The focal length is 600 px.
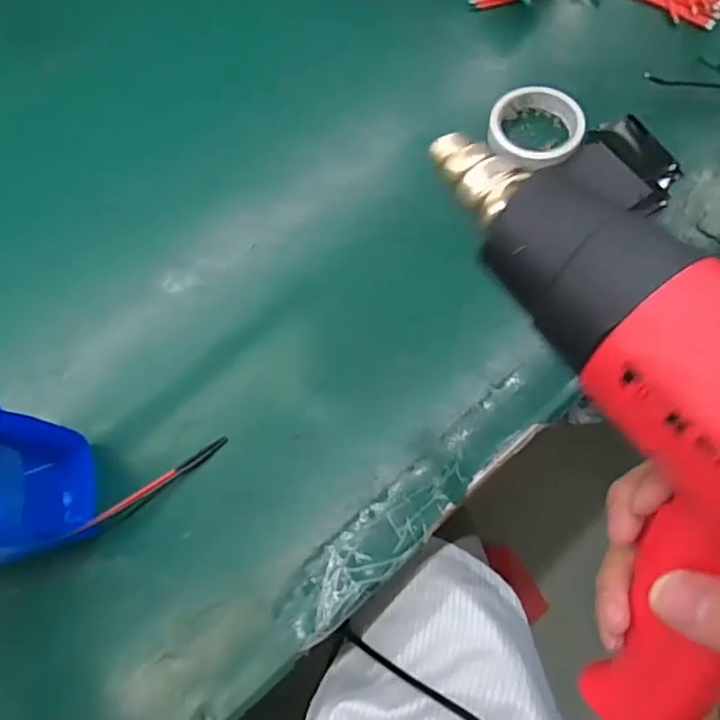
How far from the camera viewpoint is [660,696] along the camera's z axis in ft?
0.856

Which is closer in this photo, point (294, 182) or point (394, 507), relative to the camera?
point (394, 507)

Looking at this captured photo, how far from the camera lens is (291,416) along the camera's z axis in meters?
0.801

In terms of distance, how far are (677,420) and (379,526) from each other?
321 millimetres

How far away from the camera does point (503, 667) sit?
1.478 ft

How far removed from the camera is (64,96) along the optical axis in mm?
693

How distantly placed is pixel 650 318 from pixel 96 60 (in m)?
0.728

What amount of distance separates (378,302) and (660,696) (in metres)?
0.583

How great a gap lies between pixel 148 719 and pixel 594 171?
0.624m

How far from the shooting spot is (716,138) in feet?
1.941

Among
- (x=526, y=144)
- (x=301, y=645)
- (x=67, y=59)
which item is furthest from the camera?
(x=67, y=59)

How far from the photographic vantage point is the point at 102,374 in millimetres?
753

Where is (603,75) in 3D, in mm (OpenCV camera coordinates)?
(260, -304, 637)

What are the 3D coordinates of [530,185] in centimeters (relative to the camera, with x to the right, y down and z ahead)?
(7.1, -7.3, 24.9)

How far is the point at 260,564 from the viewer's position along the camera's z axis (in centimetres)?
77.5

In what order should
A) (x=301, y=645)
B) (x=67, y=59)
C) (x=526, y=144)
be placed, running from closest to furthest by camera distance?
(x=301, y=645) → (x=526, y=144) → (x=67, y=59)

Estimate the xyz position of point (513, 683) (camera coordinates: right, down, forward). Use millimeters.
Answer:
(114, 240, 442)

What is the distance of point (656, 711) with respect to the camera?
0.866 ft

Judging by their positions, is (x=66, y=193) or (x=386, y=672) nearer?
(x=386, y=672)

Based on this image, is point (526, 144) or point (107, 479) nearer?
point (526, 144)

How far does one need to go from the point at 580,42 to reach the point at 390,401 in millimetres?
472

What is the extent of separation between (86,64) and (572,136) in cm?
55.6

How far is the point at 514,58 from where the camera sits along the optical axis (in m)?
0.677
